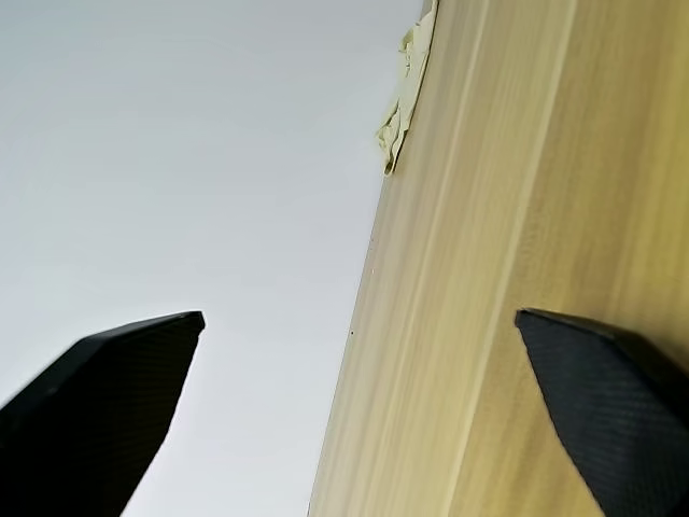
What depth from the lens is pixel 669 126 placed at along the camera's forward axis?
0.289ft

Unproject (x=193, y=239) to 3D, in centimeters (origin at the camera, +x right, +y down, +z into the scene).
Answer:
(-27.6, -7.1, 57.6)

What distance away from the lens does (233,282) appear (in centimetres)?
59.6

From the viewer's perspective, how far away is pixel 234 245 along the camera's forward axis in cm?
58.9

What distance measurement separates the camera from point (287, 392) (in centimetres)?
63.2

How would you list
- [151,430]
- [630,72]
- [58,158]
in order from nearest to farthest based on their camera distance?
[151,430] < [630,72] < [58,158]

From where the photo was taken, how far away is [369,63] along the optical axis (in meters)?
0.58

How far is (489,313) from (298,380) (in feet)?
1.75

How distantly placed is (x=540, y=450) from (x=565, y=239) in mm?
75

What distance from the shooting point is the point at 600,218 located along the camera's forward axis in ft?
0.35

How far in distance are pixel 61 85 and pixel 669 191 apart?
2.479ft

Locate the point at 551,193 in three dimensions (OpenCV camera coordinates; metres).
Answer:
(0.081, -0.035, 0.131)

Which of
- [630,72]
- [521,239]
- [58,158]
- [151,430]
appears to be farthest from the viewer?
[58,158]

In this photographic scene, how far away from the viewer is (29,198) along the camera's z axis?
53.1 centimetres

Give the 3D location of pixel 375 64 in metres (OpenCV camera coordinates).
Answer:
(0.046, -0.383, 0.581)

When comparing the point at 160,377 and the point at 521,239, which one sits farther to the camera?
the point at 521,239

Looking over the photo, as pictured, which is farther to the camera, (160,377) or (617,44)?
(617,44)

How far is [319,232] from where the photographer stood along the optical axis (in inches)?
23.92

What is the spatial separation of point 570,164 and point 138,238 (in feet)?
2.06

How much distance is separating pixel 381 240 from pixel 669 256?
1.366ft

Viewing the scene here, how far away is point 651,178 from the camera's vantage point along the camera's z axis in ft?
0.30

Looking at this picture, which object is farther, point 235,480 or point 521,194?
point 235,480

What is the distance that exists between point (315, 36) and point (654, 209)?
63.8cm
